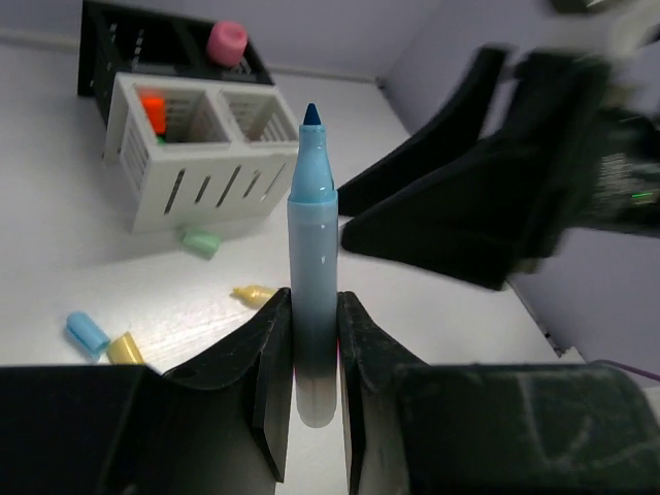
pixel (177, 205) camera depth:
43.7 cm
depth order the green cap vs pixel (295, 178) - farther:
The green cap
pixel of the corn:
Not in the image
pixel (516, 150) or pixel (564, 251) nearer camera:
Pixel (516, 150)
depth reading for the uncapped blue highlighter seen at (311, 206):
11.2 cm
